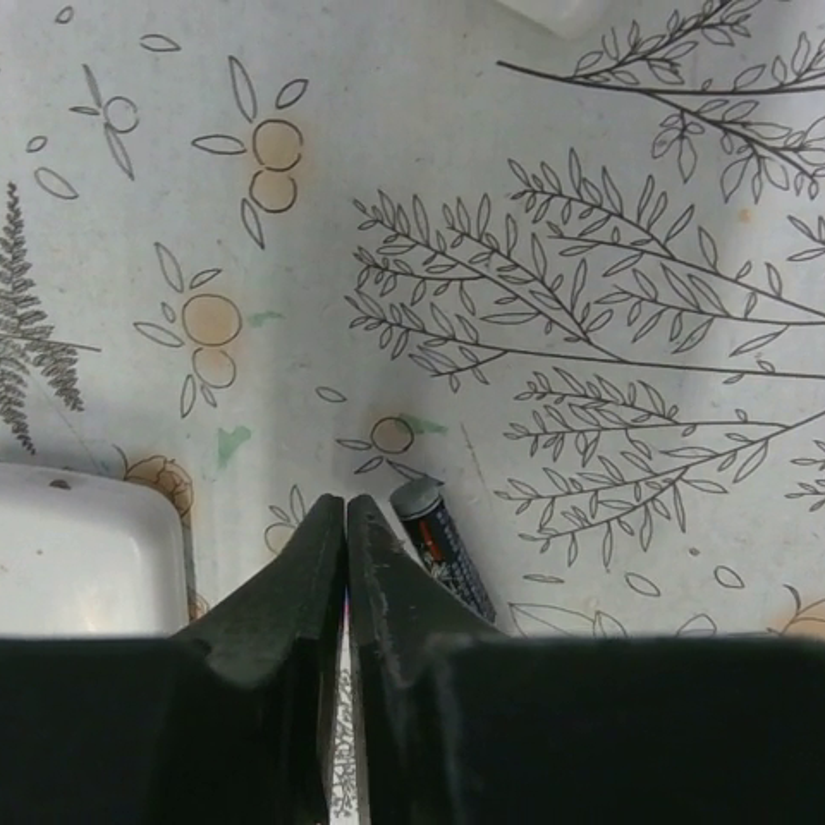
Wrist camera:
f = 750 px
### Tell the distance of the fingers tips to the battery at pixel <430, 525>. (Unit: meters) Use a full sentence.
The battery at pixel <430, 525> is located 0.017 m from the end effector's fingertips.

